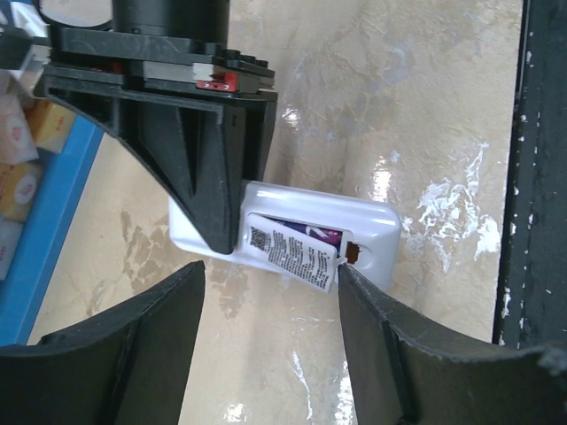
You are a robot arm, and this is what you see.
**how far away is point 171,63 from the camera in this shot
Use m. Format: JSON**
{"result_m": 0.147}

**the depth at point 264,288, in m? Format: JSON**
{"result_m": 0.272}

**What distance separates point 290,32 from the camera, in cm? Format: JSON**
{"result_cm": 31.1}

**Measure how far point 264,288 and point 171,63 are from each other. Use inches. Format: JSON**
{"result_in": 7.0}

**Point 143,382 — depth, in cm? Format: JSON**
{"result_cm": 8.6}

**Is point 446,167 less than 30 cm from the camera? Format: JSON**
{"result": true}

